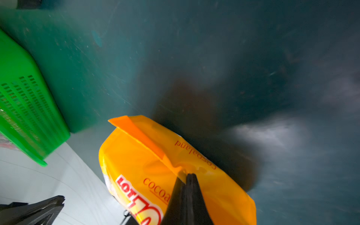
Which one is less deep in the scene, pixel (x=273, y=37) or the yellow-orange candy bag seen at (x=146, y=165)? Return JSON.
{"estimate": "pixel (x=273, y=37)"}
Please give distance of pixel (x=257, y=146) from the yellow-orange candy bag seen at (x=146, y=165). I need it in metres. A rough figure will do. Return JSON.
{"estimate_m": 0.08}
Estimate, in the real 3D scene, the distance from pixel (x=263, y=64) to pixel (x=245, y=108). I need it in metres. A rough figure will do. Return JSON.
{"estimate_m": 0.03}
